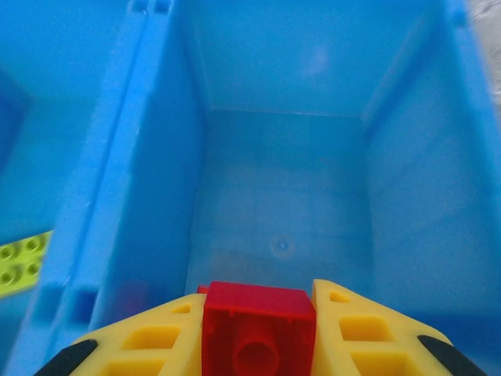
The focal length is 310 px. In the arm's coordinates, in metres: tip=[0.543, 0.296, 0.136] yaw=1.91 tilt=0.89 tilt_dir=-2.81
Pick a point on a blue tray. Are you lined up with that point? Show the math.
Blue tray: at (282, 204)
Going straight down, the gripper lands at: (255, 304)
Error right in the picture ≈ 0.022 m
Error up in the picture ≈ 0.077 m
Picture right, in the arm's axes = (cos(yaw), sin(yaw)) = (cos(1.91), sin(1.91)) = (-0.333, 0.943)
Picture up, in the arm's axes = (-sin(yaw), cos(yaw)) = (-0.943, -0.333)
Move = error right × picture right + error up × picture up = 0.022 × (-0.333, 0.943) + 0.077 × (-0.943, -0.333) = (-0.080, -0.005) m
New position = tip + move = (0.543, 0.296) + (-0.080, -0.005) = (0.463, 0.291) m
Length of the move = √((-0.080)² + (-0.005)²) = 0.080 m
Lined up (within 0.02 m)? 0.080 ≥ 0.02, so no
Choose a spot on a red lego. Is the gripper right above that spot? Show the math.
Red lego: at (258, 323)
Going straight down, the gripper lands at: (255, 304)
Error right in the picture ≈ 0.001 m
Error up in the picture ≈ -0.006 m
Picture right, in the arm's axes = (cos(yaw), sin(yaw)) = (cos(1.91), sin(1.91)) = (-0.333, 0.943)
Picture up, in the arm's axes = (-sin(yaw), cos(yaw)) = (-0.943, -0.333)
Move = error right × picture right + error up × picture up = 0.001 × (-0.333, 0.943) + (-0.006) × (-0.943, -0.333) = (0.005, 0.003) m
New position = tip + move = (0.543, 0.296) + (0.005, 0.003) = (0.548, 0.299) m
Length of the move = √(0.005² + 0.003²) = 0.006 m
Lined up (within 0.02 m)? 0.006 < 0.02, so yes
